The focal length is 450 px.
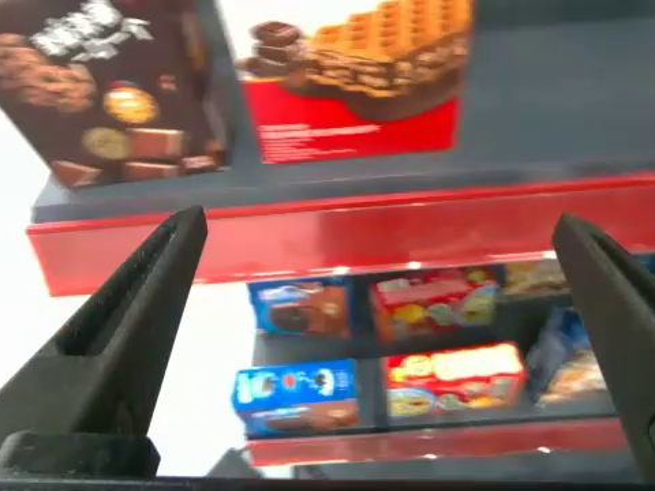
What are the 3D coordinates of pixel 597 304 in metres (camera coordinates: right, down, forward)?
(0.062, 0.014, 0.100)

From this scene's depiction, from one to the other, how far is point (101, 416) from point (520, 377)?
0.458 metres

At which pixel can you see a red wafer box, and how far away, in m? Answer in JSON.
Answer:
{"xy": [351, 75], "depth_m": 0.182}

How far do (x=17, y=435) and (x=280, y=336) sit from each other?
535mm

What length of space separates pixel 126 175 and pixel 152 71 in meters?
0.060

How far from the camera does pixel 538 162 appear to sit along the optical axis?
0.204 meters

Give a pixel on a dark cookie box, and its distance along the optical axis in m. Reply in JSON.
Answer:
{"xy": [98, 82], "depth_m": 0.183}

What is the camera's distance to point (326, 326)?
56.9 centimetres

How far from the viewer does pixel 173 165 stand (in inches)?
8.64

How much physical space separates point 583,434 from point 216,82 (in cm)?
51.7

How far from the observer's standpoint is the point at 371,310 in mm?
592

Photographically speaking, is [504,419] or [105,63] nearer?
[105,63]

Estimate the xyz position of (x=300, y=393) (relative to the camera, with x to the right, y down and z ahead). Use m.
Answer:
(-0.028, 0.153, 0.460)

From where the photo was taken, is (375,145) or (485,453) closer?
(375,145)

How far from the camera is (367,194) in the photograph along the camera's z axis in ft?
0.689

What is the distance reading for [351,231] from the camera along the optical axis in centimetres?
21.1

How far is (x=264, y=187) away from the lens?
0.212 meters

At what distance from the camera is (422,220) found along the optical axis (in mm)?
208

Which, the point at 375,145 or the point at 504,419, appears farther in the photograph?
the point at 504,419
